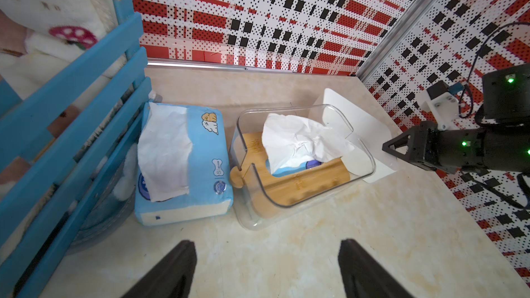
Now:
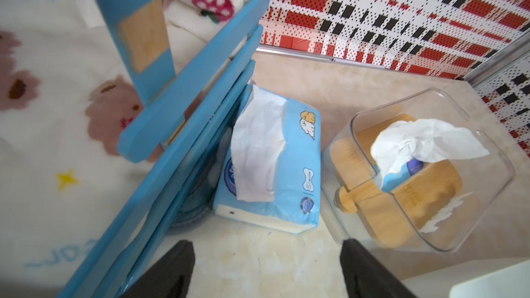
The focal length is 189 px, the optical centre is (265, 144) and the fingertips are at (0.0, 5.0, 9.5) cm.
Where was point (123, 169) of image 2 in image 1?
out of view
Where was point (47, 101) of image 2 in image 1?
out of view
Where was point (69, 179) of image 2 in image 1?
out of view
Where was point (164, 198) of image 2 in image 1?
[47, 215]
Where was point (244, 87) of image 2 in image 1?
[143, 104]
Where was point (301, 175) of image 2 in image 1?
[211, 166]
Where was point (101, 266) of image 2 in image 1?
out of view
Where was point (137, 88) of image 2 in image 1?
out of view
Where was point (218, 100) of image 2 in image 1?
[103, 115]
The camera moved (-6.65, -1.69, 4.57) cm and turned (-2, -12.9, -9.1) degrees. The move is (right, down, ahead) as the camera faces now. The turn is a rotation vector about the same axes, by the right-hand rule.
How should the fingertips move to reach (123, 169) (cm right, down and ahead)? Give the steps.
Match in image 1: out of view, so can't triangulate
Estimated depth ≈ 11.7 cm
Right of the camera = (x − centre x) × depth ÷ focal length = (123 − 265) × 11.7 ÷ 189 = -8.8 cm
Down from the camera = (y − centre y) × depth ÷ focal length = (169 − 144) × 11.7 ÷ 189 = 1.5 cm
From the fingertips = (right, down, depth) − fingertips = (-8.8, 1.5, 11.7) − (0.0, 5.0, 9.5) = (-8.8, -3.5, 2.2) cm
Between the fingers? no
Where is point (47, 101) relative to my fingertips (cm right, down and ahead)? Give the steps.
Match in image 1: out of view, so can't triangulate
Estimated depth ≈ 12.0 cm
Right of the camera = (x − centre x) × depth ÷ focal length = (47 − 265) × 12.0 ÷ 189 = -13.8 cm
Down from the camera = (y − centre y) × depth ÷ focal length = (101 − 144) × 12.0 ÷ 189 = -2.7 cm
From the fingertips = (right, down, depth) − fingertips = (-13.8, -2.7, 12.0) − (0.0, 5.0, 9.5) = (-13.8, -7.7, 2.5) cm
Between the fingers? no
